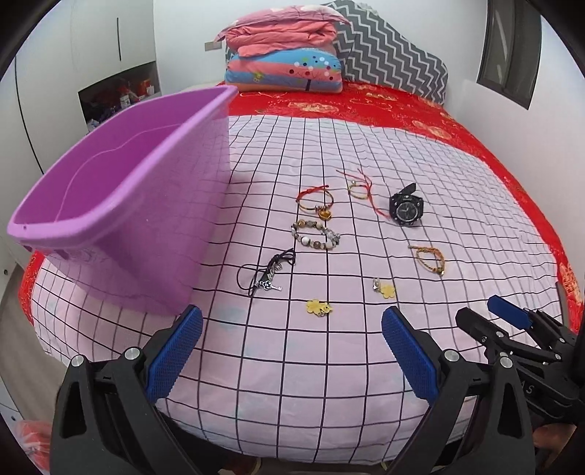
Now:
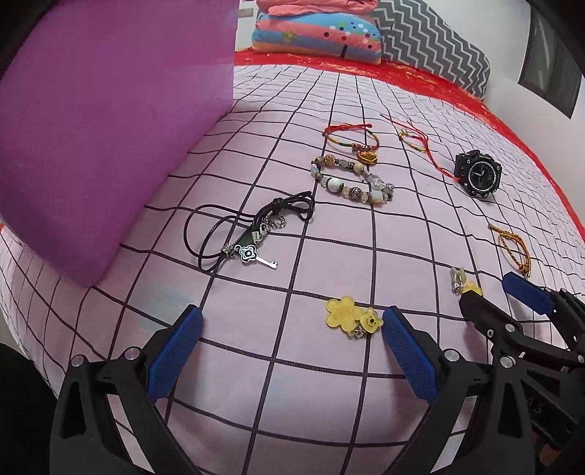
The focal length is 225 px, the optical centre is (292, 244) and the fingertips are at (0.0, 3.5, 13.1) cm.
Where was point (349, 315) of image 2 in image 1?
[317, 307]
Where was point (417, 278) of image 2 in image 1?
[351, 286]
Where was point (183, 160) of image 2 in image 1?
[213, 230]
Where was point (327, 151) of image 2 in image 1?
[299, 214]
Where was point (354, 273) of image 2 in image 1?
[318, 288]
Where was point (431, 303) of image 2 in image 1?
[360, 297]
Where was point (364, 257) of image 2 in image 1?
[323, 279]
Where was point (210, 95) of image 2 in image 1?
[215, 173]
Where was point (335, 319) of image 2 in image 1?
[310, 309]
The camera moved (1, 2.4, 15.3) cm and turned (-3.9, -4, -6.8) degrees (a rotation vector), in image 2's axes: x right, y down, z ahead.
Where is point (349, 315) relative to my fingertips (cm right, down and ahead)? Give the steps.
Match in image 1: (317, 307)
Lens distortion: too large to triangulate
Estimated depth ≈ 11.4 cm
Right of the camera ≈ 3.0 cm
Down from the camera ≈ 3.9 cm
From the fingertips = (right, down, depth) - fingertips = (3.0, 3.9, 11.4) - (0.0, 3.5, 13.1) = (3.0, 0.4, -1.7) cm
Would closing now pinch that exact spot? maybe
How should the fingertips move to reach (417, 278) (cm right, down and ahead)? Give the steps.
Match in image 1: (351, 286)
Lens distortion: too large to triangulate
Estimated depth ≈ 12.9 cm
Right of the camera ≈ 8.1 cm
Down from the camera ≈ 2.3 cm
From the fingertips = (right, down, depth) - fingertips = (8.1, 2.3, 12.9) - (0.0, 3.5, 13.1) = (8.1, -1.2, -0.2) cm
Would closing now pinch that exact spot? no
